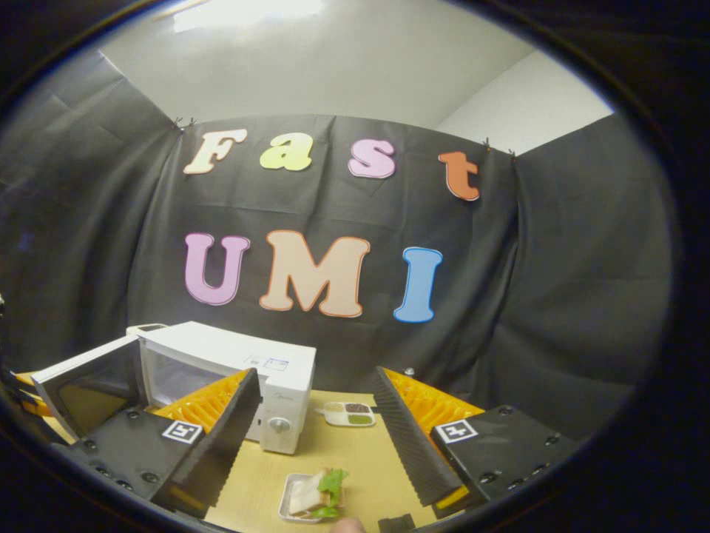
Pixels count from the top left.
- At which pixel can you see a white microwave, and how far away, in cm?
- (x=230, y=366), 37.1 centimeters
